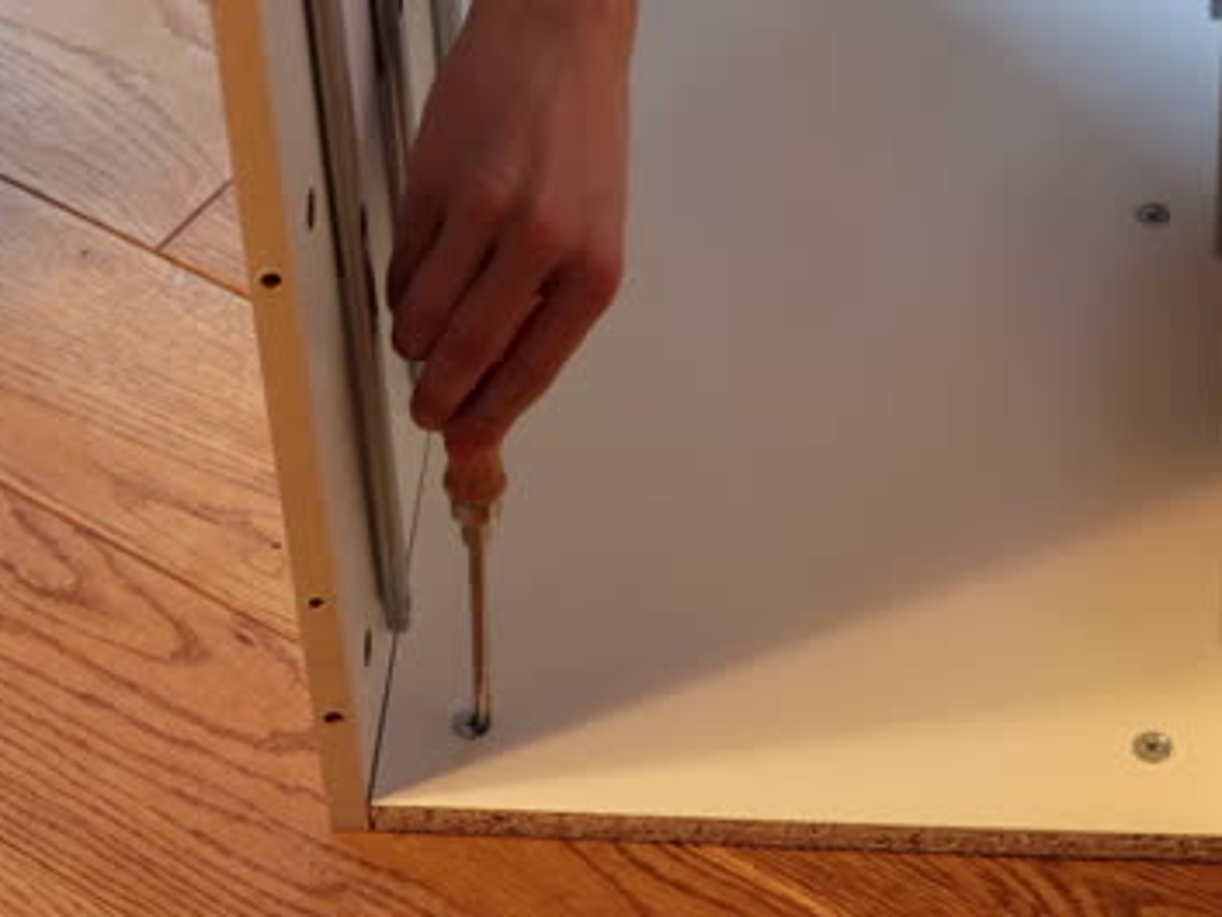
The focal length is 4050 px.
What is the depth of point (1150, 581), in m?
1.75
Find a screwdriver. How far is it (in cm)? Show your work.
Location: (477, 536)
Endpoints: (473, 453), (477, 738)
Span in pixels = sqrt((477 - 473)**2 + (738 - 453)**2) = 285 px
True span ~ 11.5 cm
Distance = focal length * true span / span in pixels = 4050 * 11.5 / 285 = 163.4 cm
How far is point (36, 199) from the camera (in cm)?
199.7
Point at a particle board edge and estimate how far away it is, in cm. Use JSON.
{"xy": [807, 835], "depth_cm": 168.3}
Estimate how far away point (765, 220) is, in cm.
192.6
